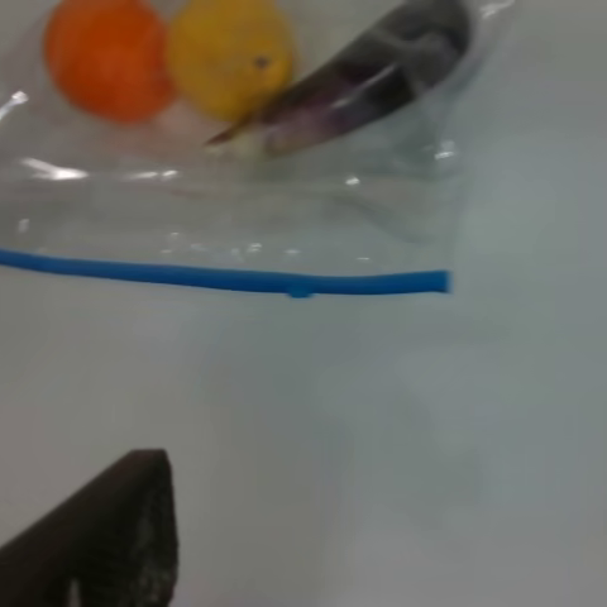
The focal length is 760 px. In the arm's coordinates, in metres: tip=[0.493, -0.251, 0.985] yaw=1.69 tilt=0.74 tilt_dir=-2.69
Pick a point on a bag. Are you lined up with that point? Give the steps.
Bag: at (242, 204)
Spot straight below the gripper: (558, 532)
Gap right in the image ≈ -0.180 m
Gap up in the image ≈ 0.197 m
Image right, in the arm's axes = (cos(yaw), sin(yaw)) = (cos(1.69), sin(1.69)) = (-0.119, 0.993)
Image up, in the arm's axes = (-sin(yaw), cos(yaw)) = (-0.993, -0.119)
Move = gap right · image right + gap up · image up = -0.180 · (-0.119, 0.993) + 0.197 · (-0.993, -0.119) = (-0.174, -0.202) m
Goal = tip + move = (0.493, -0.251) + (-0.174, -0.202) = (0.319, -0.453) m
Distance to move = √((-0.174)² + (-0.202)²) = 0.267 m
Lined up (within 0.02 m)? 0.267 ≥ 0.02, so no
